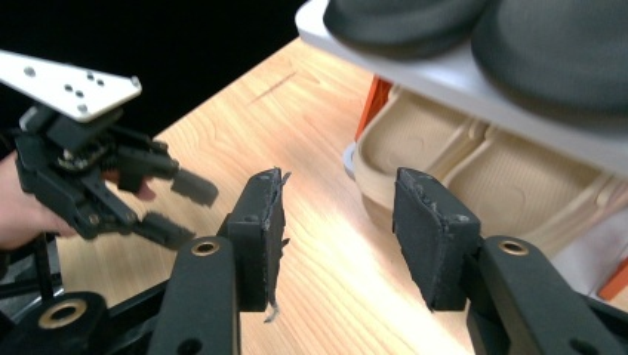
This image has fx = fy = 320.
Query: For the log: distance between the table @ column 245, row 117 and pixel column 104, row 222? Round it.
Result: 0.26 metres
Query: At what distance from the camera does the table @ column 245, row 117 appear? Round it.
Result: 0.45 metres
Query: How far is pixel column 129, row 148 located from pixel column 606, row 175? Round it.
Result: 0.35 metres
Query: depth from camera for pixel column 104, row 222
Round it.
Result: 0.22 metres
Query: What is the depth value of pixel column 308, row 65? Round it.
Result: 0.48 metres
